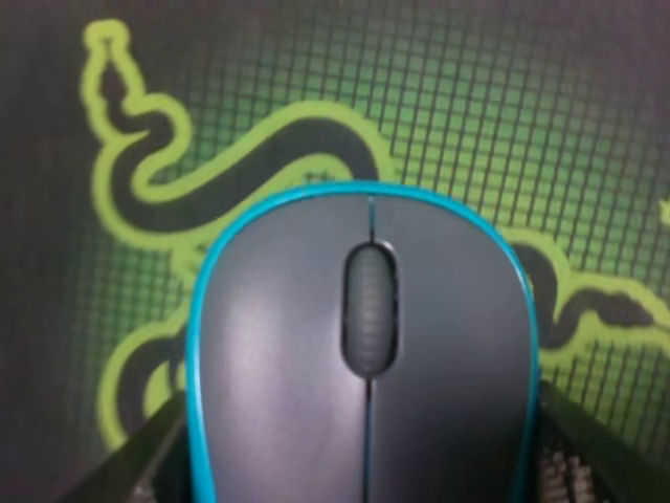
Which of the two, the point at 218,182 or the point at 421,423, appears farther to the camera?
the point at 218,182

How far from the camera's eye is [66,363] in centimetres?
15.0

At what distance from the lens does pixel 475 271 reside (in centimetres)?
10.6

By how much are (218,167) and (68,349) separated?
0.182 ft

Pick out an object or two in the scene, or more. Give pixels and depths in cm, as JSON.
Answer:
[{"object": "mouse", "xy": [362, 346], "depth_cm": 9.9}]

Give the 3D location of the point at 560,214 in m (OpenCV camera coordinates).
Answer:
(0.048, -0.008, 0.139)

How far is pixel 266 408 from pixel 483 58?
0.281ft

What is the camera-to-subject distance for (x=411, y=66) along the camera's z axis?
5.36 inches

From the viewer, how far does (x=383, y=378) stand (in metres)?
0.10

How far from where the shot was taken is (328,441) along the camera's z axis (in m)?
0.10

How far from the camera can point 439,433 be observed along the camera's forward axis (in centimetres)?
9.7

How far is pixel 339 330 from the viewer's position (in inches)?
3.91

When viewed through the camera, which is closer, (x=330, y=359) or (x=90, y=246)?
(x=330, y=359)

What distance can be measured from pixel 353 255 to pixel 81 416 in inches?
3.46

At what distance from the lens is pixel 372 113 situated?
0.14 m

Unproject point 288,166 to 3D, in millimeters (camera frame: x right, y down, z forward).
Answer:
(-11, -19, 140)

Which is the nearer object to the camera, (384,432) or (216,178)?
(384,432)

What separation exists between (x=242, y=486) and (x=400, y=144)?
0.253 ft
